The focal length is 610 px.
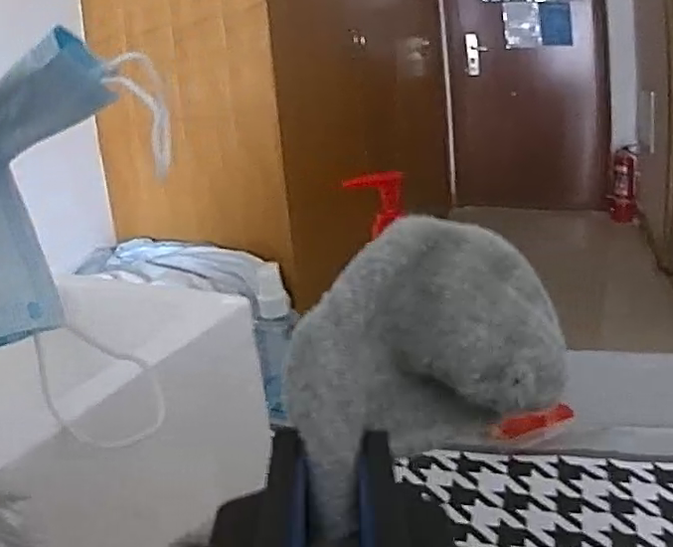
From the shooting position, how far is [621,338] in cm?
207.7

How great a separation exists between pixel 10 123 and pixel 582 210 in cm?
387.5

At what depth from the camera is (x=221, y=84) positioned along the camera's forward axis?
1.491m

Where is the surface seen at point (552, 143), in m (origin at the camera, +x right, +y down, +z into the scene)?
(1.353, -0.818, 3.604)

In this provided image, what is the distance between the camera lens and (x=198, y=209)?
1643 millimetres

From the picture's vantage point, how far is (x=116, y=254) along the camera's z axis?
167.3 cm

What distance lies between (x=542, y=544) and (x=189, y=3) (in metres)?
1.491

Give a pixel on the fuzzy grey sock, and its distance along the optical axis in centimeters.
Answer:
(426,311), 14.7 centimeters

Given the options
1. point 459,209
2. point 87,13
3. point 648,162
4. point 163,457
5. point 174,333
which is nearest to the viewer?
point 163,457

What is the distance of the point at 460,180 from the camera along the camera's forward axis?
387.8 centimetres

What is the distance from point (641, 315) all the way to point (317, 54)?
1606 mm

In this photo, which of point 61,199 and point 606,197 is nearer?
point 61,199

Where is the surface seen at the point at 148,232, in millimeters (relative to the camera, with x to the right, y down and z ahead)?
(-550, -123, 1728)

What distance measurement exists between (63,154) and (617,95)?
10.423 feet

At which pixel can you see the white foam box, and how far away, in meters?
(88,411), 0.219 meters

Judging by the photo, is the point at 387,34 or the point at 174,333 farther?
the point at 387,34

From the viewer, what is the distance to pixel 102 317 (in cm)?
35.5

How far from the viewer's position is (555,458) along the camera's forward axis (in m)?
0.406

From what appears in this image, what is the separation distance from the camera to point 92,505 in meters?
0.211
